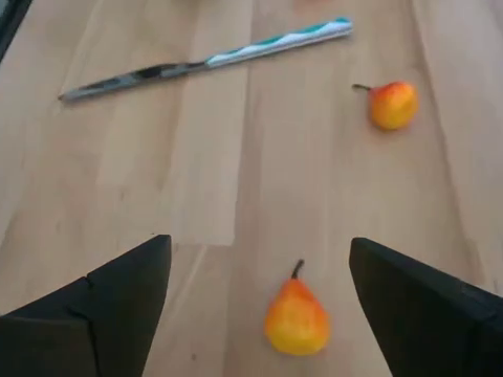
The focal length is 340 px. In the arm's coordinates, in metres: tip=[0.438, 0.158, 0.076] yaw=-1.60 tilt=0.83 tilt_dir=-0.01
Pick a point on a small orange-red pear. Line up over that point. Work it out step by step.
Small orange-red pear: at (297, 319)
Spot straight below the gripper: (257, 297)
Offset right in the image: about 0.017 m
Offset up in the image: about -0.014 m
Image right, in the arm's axes = (cos(yaw), sin(yaw)) = (cos(-1.60), sin(-1.60)) = (-0.029, -1.000)
Image up, in the arm's axes = (-sin(yaw), cos(yaw)) = (1.000, -0.029)
Move = offset right * image right + offset up * image up = 0.017 * (-0.029, -1.000) + (-0.014) * (1.000, -0.029) = (-0.014, -0.017) m
New position = tip + move = (0.438, 0.158) + (-0.014, -0.017) = (0.424, 0.141) m
Distance to move = sqrt((-0.014)^2 + (-0.017)^2) = 0.022 m
Lined up before moving (within 0.02 m)? 0.022 >= 0.02, so no
